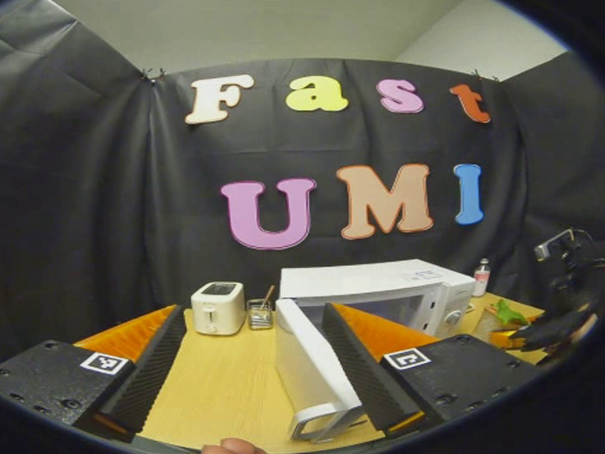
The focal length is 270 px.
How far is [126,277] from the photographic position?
0.69 meters

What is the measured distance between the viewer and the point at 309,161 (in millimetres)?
823

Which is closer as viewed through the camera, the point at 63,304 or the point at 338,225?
the point at 63,304

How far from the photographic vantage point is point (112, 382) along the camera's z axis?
0.05m

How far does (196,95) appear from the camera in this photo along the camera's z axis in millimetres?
741

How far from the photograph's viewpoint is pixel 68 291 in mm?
462

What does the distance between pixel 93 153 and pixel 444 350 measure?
0.86 m

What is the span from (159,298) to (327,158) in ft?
2.61

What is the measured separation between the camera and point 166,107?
73.1 centimetres

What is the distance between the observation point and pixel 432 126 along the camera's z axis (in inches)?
33.70

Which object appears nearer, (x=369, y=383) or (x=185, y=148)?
(x=369, y=383)

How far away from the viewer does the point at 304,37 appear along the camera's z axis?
4.142 ft

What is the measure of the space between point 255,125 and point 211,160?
0.649 feet

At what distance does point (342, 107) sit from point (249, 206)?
505mm

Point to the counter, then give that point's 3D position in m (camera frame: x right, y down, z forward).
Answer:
(218,393), at (-0.153, 0.407, 0.430)

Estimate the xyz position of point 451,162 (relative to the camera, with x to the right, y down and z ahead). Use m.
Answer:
(0.580, -0.261, 0.858)

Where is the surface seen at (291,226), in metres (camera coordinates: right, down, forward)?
(-0.033, -0.003, 0.833)

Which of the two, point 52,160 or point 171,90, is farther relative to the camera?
point 171,90
